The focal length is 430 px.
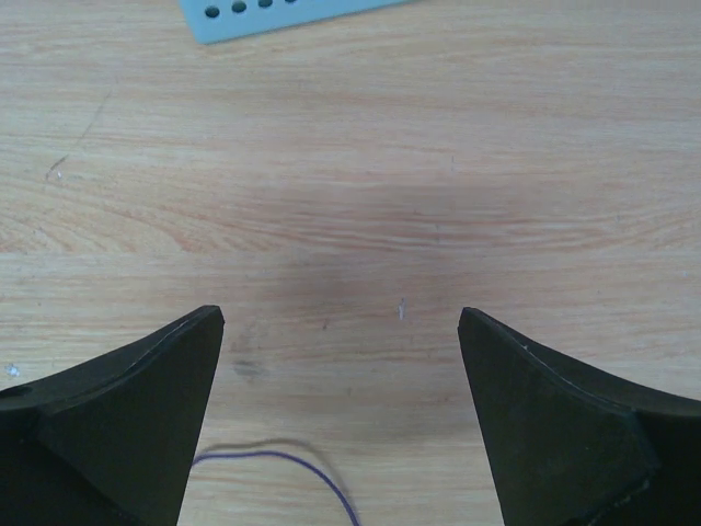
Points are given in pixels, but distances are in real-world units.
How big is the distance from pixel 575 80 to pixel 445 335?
0.583 ft

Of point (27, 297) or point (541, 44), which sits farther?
point (541, 44)

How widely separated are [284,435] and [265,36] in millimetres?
225

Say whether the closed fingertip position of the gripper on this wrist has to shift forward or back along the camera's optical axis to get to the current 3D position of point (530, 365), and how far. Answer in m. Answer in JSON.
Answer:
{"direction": "back", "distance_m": 0.056}

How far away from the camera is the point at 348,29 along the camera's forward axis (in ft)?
0.86

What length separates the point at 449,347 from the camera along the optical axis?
7.77 inches

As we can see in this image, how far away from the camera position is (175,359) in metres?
0.11

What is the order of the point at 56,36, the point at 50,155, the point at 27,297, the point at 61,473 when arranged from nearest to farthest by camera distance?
the point at 61,473 < the point at 27,297 < the point at 50,155 < the point at 56,36

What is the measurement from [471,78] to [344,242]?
129mm

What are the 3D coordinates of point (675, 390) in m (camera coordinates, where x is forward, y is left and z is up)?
(0.193, -0.146, -0.057)

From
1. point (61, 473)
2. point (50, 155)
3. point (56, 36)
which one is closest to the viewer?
point (61, 473)

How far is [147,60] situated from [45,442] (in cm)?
24.7

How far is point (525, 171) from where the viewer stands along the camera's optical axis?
231 mm

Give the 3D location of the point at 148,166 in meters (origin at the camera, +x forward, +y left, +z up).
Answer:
(0.226, 0.108, 0.053)

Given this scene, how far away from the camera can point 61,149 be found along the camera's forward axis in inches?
8.96

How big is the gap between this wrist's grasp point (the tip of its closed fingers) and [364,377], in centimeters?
5.4

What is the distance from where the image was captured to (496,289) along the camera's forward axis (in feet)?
0.68

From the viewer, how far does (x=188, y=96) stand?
24.2 cm

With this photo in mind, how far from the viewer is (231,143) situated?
232 millimetres

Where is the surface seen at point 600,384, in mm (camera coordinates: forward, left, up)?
(81, -47, -23)

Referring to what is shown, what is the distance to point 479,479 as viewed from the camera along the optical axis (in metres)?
0.18

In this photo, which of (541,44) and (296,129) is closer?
(296,129)

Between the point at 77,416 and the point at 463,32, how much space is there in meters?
0.28

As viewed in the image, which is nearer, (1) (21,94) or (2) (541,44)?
(1) (21,94)

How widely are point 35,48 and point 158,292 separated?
6.91 inches

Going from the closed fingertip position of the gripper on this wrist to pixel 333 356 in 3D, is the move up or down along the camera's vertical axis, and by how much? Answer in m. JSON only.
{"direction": "down", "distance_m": 0.023}

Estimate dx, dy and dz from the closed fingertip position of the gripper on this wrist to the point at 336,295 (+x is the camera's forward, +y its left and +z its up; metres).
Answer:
(0.056, 0.002, 0.004)
